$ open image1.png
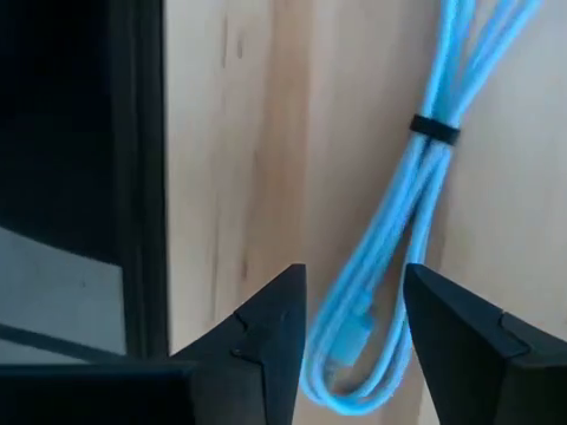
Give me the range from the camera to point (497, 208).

around 0.100 m

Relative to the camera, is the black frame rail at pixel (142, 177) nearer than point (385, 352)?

nope

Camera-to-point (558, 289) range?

around 0.098 m

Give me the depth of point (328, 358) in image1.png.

around 0.120 m

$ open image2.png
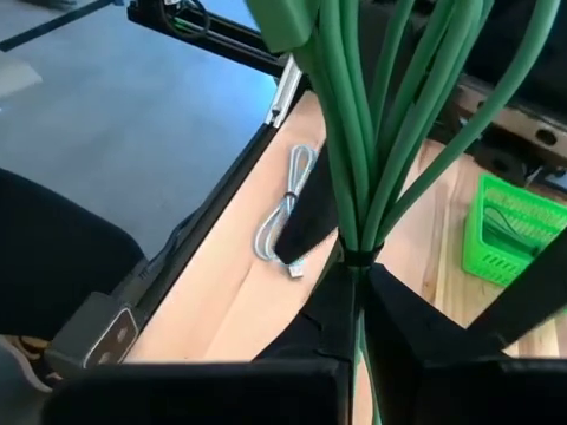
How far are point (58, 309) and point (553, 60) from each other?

around 0.650 m

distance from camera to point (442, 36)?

around 0.076 m

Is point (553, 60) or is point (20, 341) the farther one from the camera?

point (20, 341)

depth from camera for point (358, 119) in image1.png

around 0.110 m

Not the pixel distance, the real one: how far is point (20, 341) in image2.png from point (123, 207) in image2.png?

around 0.536 m

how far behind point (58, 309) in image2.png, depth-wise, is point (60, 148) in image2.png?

around 0.914 m

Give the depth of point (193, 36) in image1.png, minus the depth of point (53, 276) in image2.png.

-0.449 m

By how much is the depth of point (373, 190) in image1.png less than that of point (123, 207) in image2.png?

1.249 m

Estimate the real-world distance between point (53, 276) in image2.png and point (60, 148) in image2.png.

around 1.096 m

